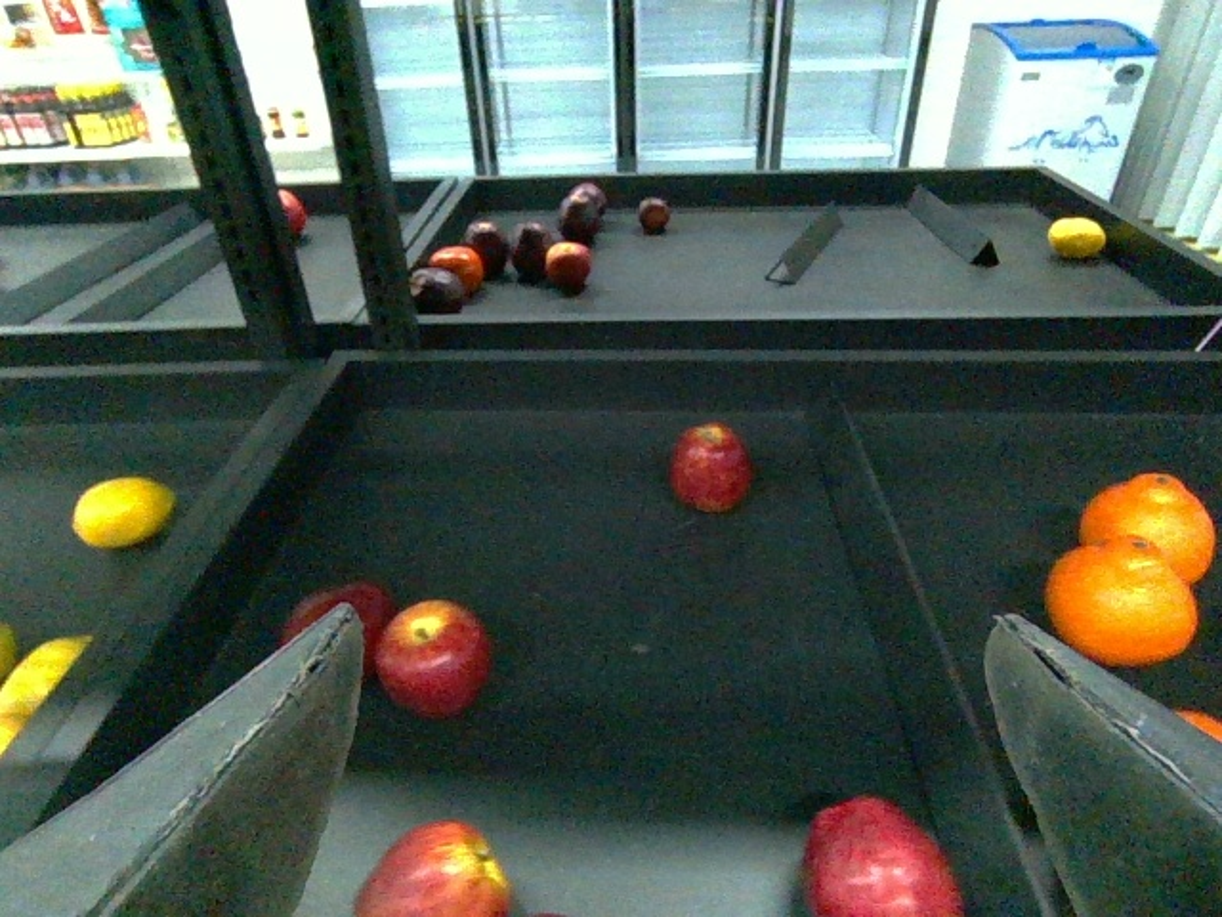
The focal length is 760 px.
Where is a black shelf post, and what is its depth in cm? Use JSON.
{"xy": [188, 29], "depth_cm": 73.8}
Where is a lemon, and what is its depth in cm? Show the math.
Location: (121, 511)
Edges: (124, 478), (124, 547)
Apparent size = 547 - 478 = 69 px
Actual size ~ 6.9 cm
Depth = focal length * actual size / apparent size = 760 * 6.9 / 69 = 76.0 cm
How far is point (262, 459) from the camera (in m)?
0.753
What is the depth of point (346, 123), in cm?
81.3
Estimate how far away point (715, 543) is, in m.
0.733
